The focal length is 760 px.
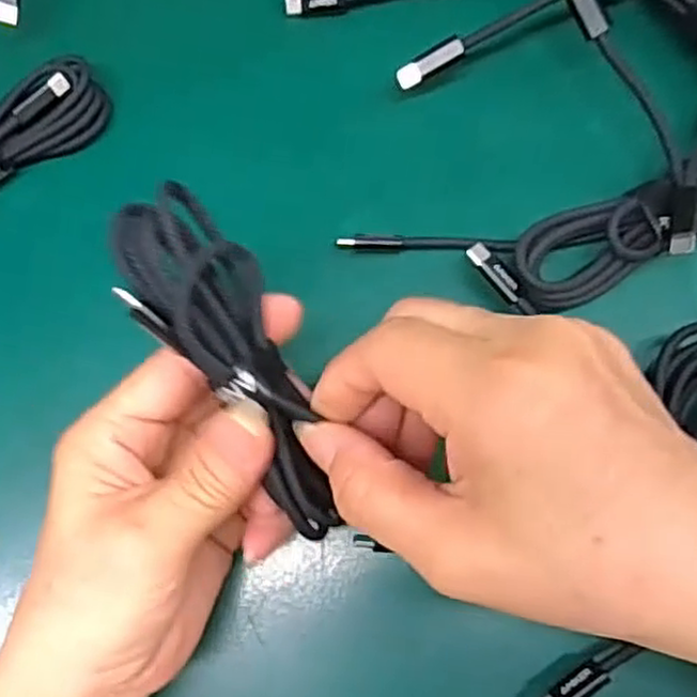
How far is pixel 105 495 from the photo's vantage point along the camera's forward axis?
215 millimetres

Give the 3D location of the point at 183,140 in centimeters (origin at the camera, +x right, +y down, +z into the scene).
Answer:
(-8.3, -10.2, 37.9)

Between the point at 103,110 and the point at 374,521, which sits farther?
the point at 103,110

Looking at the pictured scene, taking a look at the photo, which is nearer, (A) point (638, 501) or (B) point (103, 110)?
(A) point (638, 501)

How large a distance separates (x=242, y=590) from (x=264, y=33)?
0.821 ft

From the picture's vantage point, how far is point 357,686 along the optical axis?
28.7cm

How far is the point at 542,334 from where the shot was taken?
0.19 meters

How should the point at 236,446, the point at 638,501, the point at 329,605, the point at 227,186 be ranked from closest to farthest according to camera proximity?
the point at 638,501 < the point at 236,446 < the point at 329,605 < the point at 227,186

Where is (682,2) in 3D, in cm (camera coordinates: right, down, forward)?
(12.3, -12.9, 31.6)

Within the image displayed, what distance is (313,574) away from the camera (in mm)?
292

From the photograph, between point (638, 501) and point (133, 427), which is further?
point (133, 427)

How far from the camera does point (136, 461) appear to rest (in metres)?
0.22

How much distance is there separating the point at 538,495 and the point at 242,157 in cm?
25.4

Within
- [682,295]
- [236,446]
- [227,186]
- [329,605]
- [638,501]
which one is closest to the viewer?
[638,501]

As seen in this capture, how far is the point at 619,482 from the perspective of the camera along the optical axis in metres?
0.18

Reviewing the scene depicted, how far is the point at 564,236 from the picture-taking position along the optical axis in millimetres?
299

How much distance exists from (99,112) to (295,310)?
5.93 inches

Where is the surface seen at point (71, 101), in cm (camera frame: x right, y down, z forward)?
(-11.8, -10.4, 31.8)

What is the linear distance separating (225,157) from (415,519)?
0.792ft

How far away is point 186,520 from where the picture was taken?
8.24 inches

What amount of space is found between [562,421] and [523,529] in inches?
1.06

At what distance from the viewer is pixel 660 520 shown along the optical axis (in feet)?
0.59

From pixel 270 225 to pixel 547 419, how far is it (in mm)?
231
